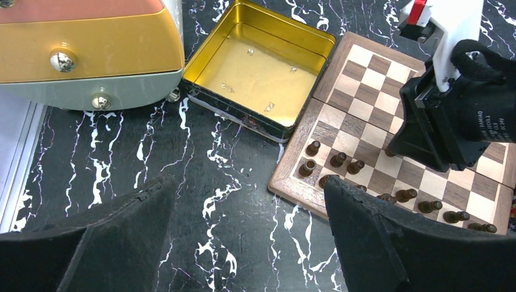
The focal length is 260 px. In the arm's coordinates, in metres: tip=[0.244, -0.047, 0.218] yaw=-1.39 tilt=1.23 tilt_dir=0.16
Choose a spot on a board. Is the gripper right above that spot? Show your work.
Board: pixel (352, 118)
Going straight down, the gripper lands at: (245, 217)
Gap right in the image ≈ 0.147 m
Gap up in the image ≈ 0.131 m
Image right, in the arm's axes = (cos(yaw), sin(yaw)) = (cos(-1.39), sin(-1.39)) = (0.180, -0.984)
Image up, in the arm's axes = (-sin(yaw), cos(yaw)) = (0.984, 0.180)
Move = gap right × image right + gap up × image up = 0.147 × (0.180, -0.984) + 0.131 × (0.984, 0.180) = (0.155, -0.121) m
New position = tip + move = (0.244, -0.047) + (0.155, -0.121) = (0.399, -0.168) m
Distance to move = √(0.155² + (-0.121)²) = 0.197 m
Lined up (within 0.02 m)? 0.197 ≥ 0.02, so no
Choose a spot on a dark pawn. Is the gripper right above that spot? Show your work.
Dark pawn: pixel (452, 216)
Going straight down, the gripper lands at: (245, 217)
Gap right in the image ≈ 0.252 m
Gap up in the image ≈ -0.003 m
Image right, in the arm's axes = (cos(yaw), sin(yaw)) = (cos(-1.39), sin(-1.39)) = (0.180, -0.984)
Image up, in the arm's axes = (-sin(yaw), cos(yaw)) = (0.984, 0.180)
Move = gap right × image right + gap up × image up = 0.252 × (0.180, -0.984) + (-0.003) × (0.984, 0.180) = (0.042, -0.249) m
New position = tip + move = (0.244, -0.047) + (0.042, -0.249) = (0.286, -0.296) m
Distance to move = √(0.042² + (-0.249)²) = 0.253 m
Lined up (within 0.02 m)? 0.253 ≥ 0.02, so no
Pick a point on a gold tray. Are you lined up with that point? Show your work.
Gold tray: pixel (257, 62)
Going straight down, the gripper lands at: (245, 217)
Gap right in the image ≈ 0.017 m
Gap up in the image ≈ 0.241 m
Image right, in the arm's axes = (cos(yaw), sin(yaw)) = (cos(-1.39), sin(-1.39)) = (0.180, -0.984)
Image up, in the arm's axes = (-sin(yaw), cos(yaw)) = (0.984, 0.180)
Move = gap right × image right + gap up × image up = 0.017 × (0.180, -0.984) + 0.241 × (0.984, 0.180) = (0.240, 0.027) m
New position = tip + move = (0.244, -0.047) + (0.240, 0.027) = (0.484, -0.020) m
Distance to move = √(0.240² + 0.027²) = 0.242 m
Lined up (within 0.02 m)? 0.242 ≥ 0.02, so no
